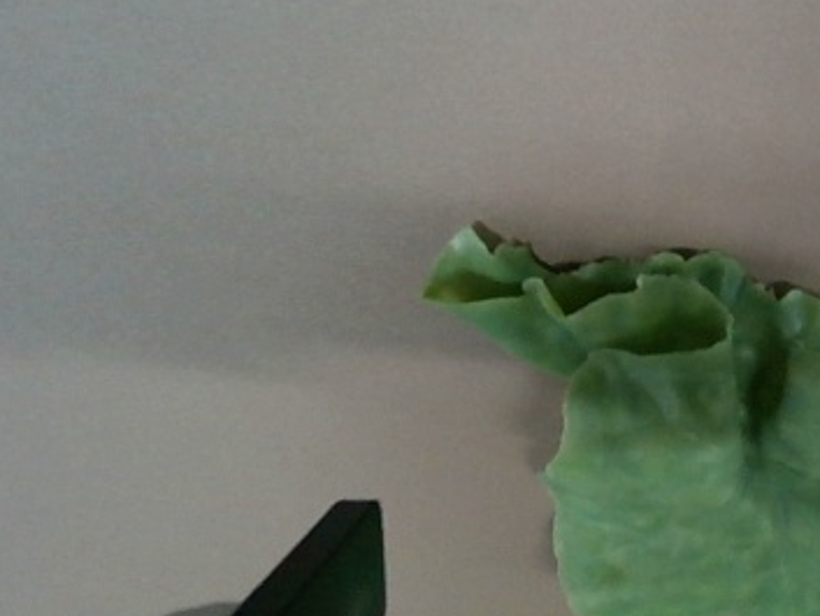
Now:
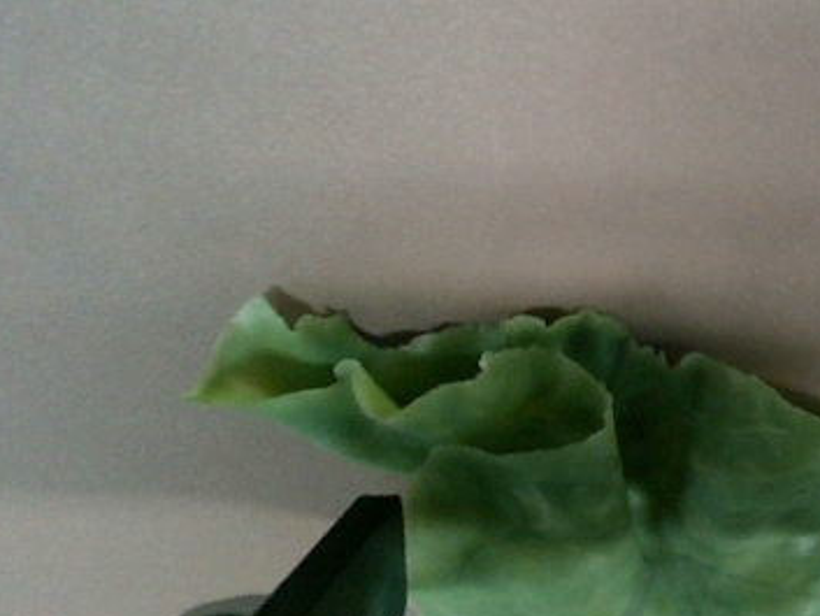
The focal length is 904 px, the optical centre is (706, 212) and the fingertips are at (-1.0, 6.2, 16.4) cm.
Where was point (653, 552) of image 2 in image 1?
[753, 457]
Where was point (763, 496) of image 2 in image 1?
out of view
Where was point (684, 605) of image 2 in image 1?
[775, 501]
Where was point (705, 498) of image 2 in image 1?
[800, 402]
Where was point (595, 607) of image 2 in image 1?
[707, 490]
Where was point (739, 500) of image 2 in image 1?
out of view
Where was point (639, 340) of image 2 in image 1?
[754, 278]
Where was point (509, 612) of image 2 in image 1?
[636, 497]
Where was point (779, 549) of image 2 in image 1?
out of view
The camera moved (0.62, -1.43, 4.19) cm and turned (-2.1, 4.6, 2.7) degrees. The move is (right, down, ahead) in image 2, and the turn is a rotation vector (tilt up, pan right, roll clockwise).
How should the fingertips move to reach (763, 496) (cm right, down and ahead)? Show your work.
Same point in image 1: out of view, so can't triangulate
Depth ≈ 14.7 cm
Right of the camera = (x - centre x) * depth / focal length = (763 - 706) * 14.7 / 904 = 0.9 cm
Down from the camera = (y - centre y) * depth / focal length = (496 - 212) * 14.7 / 904 = 4.6 cm
Offset = (right, down, depth) - fingertips = (0.9, 4.6, 14.7) - (-1.0, 6.2, 16.4) = (1.9, -1.6, -1.7) cm
Between the fingers? maybe
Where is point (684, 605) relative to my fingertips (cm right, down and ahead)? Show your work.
Same point in image 1: (775, 501)
Lens distortion: small
With the camera's turn undone = (775, 501) rotated by (2.1, -4.6, -2.7) degrees = (715, 462)
Disparity in y = 462 - 605 = -143 px
Pixels from centre = 462 - 212 = 250 px
Depth = (focal length * move down - pixels from centre * move ahead) / disparity = (904 * (-1.43) - 250 * 4.19) / (-143) = (-1292.72 - 1047.5) / (-143) = -2340.22 / (-143) = 16.4 cm
Right of the camera = (x - centre x) * depth / focal length = (684 - 706) * 16.4 / 904 = -0.4 cm
Down from the camera = (y - centre y) * depth / focal length = (605 - 212) * 16.4 / 904 = 7.1 cm
Offset = (right, down, depth) - fingertips = (-0.4, 7.1, 16.4) - (-1.0, 6.2, 16.4) = (0.6, 0.9, 0.0) cm
Between the fingers? yes
